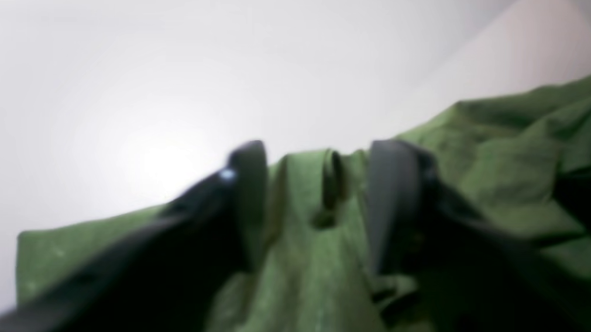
Calculate the distance from the spot at <135, 75> to the spot at <16, 211>.
1. 0.057 metres
2. 0.120 metres
2. 0.120 metres
Not the pixel distance, the real one: how far is the spot at <4, 251> from the spot at <191, 159>?
1. 0.123 metres
2. 0.070 metres
1. 0.123 metres
Order the spot at <135, 75> and the spot at <4, 251> by distance to the camera: which is closest?
1. the spot at <4, 251>
2. the spot at <135, 75>
1. the spot at <4, 251>
How much distance lies between the spot at <141, 12> and the spot at <152, 68>, point to point?
1. 0.026 metres
2. 0.058 metres
3. 0.126 metres
4. 0.012 metres
2. 0.058 metres
So which is further, the spot at <141, 12> or the spot at <16, 211>?
1. the spot at <16, 211>
2. the spot at <141, 12>
2. the spot at <141, 12>
Give the depth of the spot at <152, 68> relative to the camera.
1. 0.500 metres
2. 0.257 metres
2. 0.257 metres
How far away does the spot at <23, 77> sit from the point where this was shot?
1. 0.254 metres
2. 0.035 metres
3. 0.131 metres
4. 0.068 metres
1. 0.254 metres
